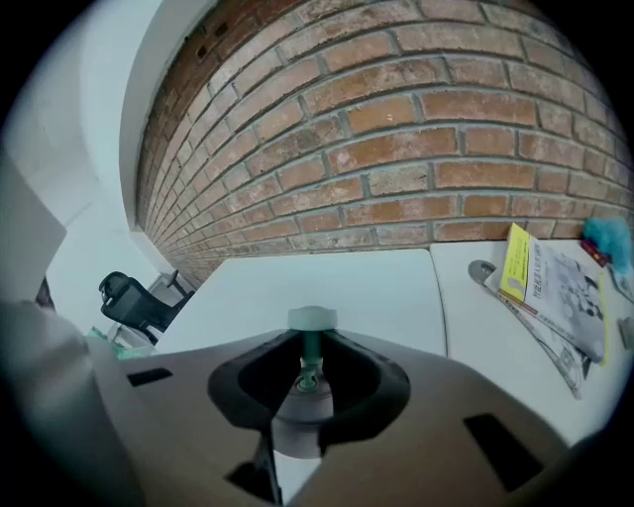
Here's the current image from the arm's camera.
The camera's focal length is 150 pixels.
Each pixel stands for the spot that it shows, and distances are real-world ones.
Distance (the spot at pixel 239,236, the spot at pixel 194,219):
29.1 centimetres
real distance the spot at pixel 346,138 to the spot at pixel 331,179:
8.4 centimetres
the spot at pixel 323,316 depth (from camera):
10.4 centimetres
